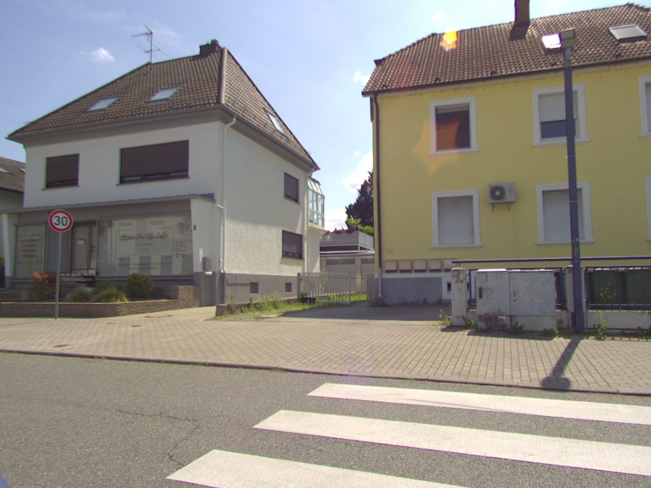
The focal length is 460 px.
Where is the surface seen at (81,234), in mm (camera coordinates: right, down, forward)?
(-10467, -408, 19990)

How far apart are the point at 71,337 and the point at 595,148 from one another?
47.8 ft

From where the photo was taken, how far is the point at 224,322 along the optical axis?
1074 cm

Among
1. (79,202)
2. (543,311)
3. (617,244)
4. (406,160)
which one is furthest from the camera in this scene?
(79,202)

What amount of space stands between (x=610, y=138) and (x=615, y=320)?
7625 mm

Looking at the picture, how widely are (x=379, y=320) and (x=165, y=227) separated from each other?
10431 mm

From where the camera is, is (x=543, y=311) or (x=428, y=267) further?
(x=428, y=267)

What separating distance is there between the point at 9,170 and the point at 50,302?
21222 millimetres

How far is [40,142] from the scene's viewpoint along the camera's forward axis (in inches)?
820

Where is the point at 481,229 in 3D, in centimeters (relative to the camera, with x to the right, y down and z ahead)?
(499, -45, 1434)

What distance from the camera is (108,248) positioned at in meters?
18.5

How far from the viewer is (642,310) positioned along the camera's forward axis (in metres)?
8.51

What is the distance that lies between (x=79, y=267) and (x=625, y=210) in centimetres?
2051

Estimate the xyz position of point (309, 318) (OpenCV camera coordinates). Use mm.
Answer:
(-367, 1771, 11120)

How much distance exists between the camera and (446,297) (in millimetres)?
14483

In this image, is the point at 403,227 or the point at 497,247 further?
the point at 403,227

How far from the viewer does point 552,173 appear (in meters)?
13.8

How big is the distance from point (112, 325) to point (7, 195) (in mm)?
21383

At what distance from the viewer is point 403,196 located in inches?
599

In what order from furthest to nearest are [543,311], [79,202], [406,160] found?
[79,202] > [406,160] > [543,311]

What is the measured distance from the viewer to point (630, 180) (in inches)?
517

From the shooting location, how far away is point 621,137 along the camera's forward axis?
13.3 metres

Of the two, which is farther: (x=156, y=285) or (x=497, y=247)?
(x=156, y=285)
